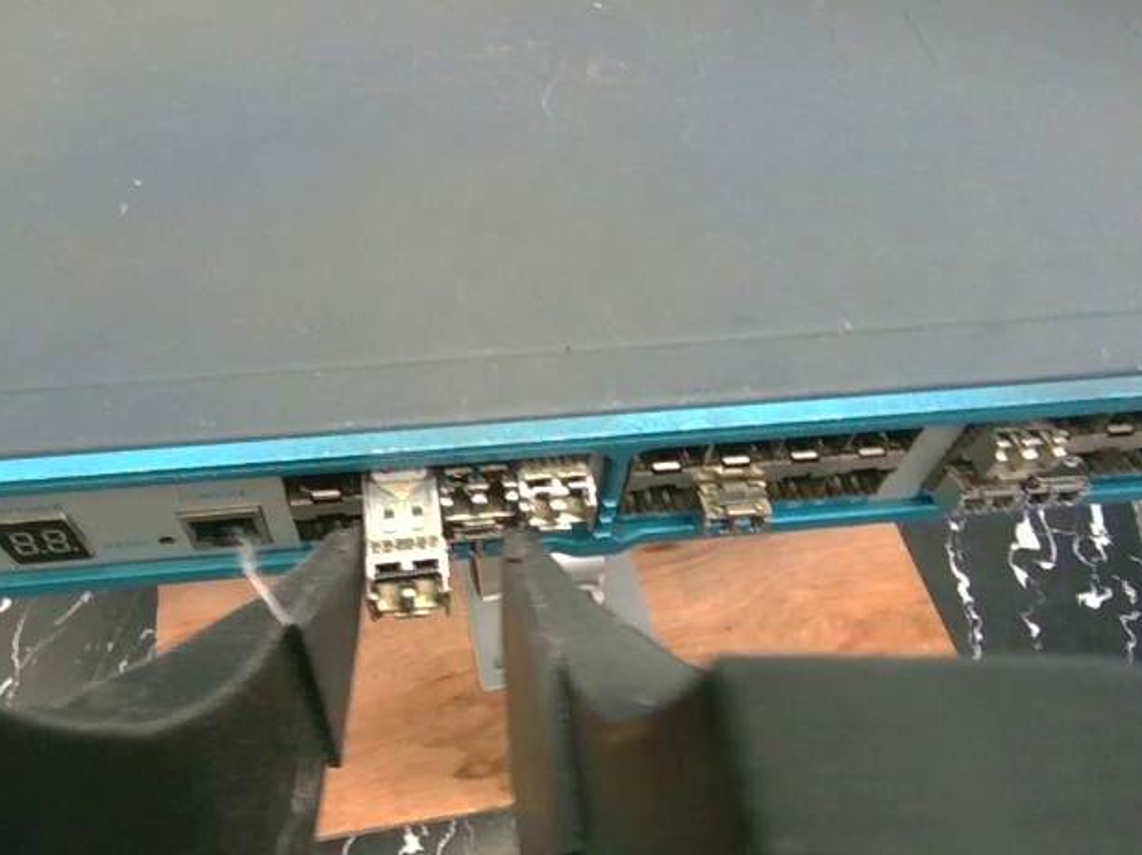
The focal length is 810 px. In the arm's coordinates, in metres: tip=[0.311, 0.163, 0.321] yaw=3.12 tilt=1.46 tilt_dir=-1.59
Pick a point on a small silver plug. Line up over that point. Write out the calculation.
Small silver plug: pixel (404, 550)
Spot straight below the gripper: (427, 547)
Offset right in the image ≈ -0.004 m
Offset up in the image ≈ -0.007 m
Image right, in the arm's axes = (cos(yaw), sin(yaw)) = (cos(3.12), sin(3.12)) = (-1.000, 0.022)
Image up, in the arm's axes = (-sin(yaw), cos(yaw)) = (-0.022, -1.000)
Move = offset right · image right + offset up · image up = -0.004 · (-1.000, 0.022) + (-0.007) · (-0.022, -1.000) = (0.004, 0.007) m
Target = tip + move = (0.311, 0.163) + (0.004, 0.007) = (0.315, 0.170) m
Distance to move = √(0.004² + 0.007²) = 0.008 m
Already lined up (within 0.02 m)? 0.008 < 0.02, so yes
